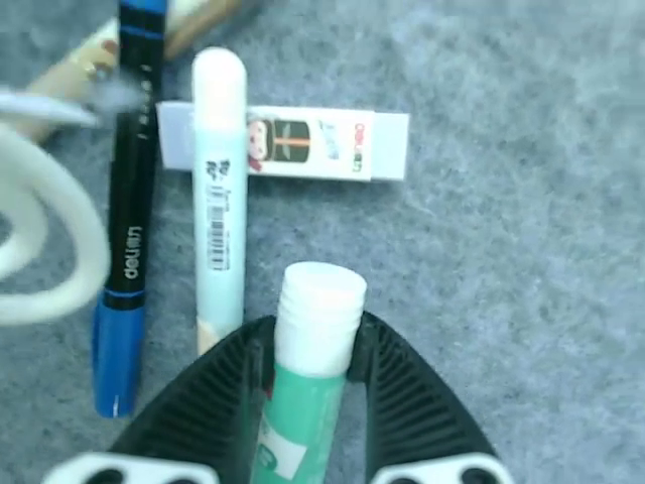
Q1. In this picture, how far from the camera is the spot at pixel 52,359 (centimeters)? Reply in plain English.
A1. From where the picture was taken, the spot at pixel 52,359 is about 14.6cm away.

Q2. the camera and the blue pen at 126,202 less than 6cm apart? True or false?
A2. false

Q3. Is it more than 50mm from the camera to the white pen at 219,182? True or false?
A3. true

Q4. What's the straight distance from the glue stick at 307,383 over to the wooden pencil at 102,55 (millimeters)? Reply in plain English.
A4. The vector from the glue stick at 307,383 to the wooden pencil at 102,55 has a length of 94mm.

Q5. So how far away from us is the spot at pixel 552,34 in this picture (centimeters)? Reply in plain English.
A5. From where the picture was taken, the spot at pixel 552,34 is about 11.3cm away.

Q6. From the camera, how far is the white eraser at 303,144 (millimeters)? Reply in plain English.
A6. The camera is separated from the white eraser at 303,144 by 109mm.

